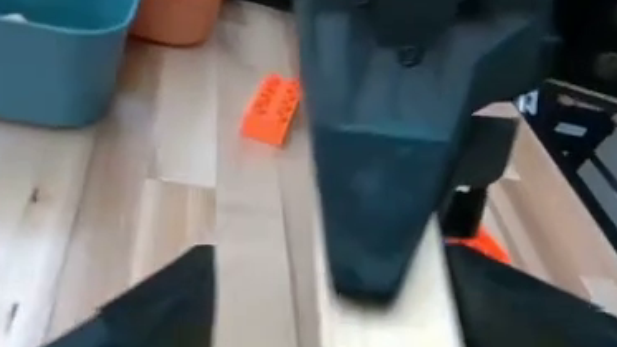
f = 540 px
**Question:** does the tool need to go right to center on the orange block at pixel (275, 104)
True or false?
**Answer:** false

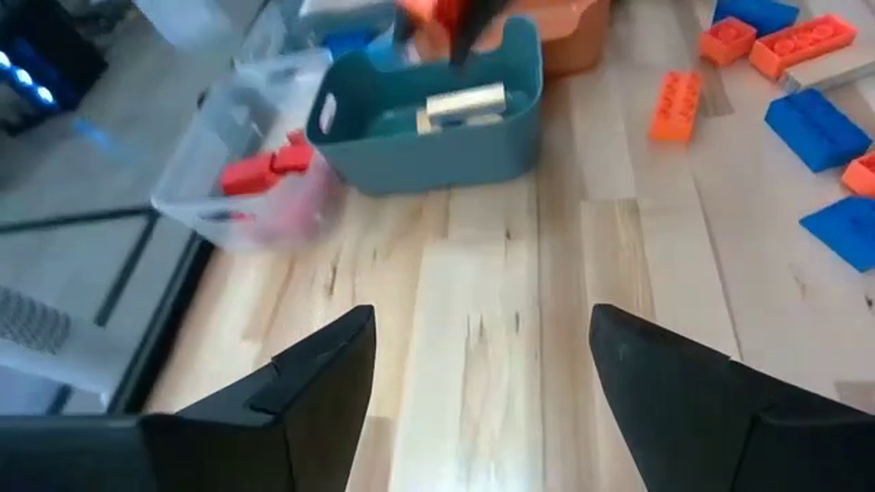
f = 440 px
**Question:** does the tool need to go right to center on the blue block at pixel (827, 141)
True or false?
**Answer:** true

